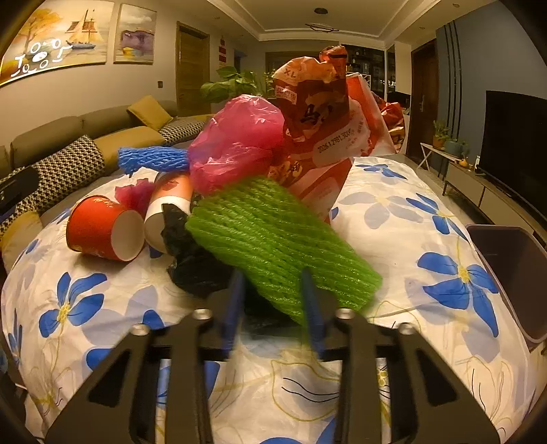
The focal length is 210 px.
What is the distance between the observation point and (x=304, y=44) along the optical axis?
344.8cm

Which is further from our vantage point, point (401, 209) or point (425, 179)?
point (425, 179)

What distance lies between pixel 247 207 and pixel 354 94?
0.106 metres

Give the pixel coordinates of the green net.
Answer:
[274, 239]

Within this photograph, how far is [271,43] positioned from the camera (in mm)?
3552

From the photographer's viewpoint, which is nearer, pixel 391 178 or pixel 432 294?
pixel 432 294

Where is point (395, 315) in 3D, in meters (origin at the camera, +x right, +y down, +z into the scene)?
(0.074, 0.055, 0.104)

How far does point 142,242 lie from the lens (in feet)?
0.606

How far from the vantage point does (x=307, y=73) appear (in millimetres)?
100

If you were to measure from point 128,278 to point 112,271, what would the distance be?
2.5cm

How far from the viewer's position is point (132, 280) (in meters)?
0.149

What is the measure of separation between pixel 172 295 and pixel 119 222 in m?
0.091

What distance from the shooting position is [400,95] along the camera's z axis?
3119mm

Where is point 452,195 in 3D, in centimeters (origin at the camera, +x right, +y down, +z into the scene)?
(199.4, -31.9, 169.7)

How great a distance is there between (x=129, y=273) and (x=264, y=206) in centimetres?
14.0

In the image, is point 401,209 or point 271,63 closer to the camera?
point 401,209

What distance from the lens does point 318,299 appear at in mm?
87

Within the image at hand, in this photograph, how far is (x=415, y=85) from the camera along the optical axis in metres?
2.678
